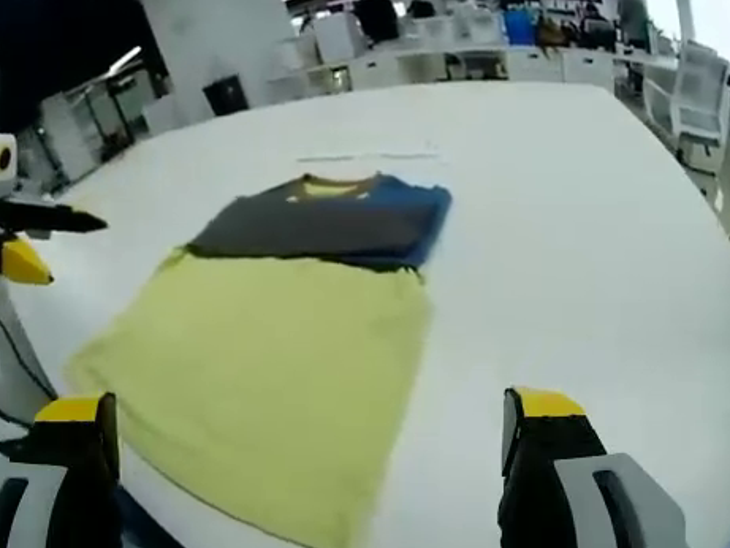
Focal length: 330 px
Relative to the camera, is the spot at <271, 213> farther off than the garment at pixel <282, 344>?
yes
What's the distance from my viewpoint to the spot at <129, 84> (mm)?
4076 mm
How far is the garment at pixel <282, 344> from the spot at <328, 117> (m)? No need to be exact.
0.74 m
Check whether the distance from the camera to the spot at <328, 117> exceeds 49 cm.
yes
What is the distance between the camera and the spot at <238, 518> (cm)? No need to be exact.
16 cm
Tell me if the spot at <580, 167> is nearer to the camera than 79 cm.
yes
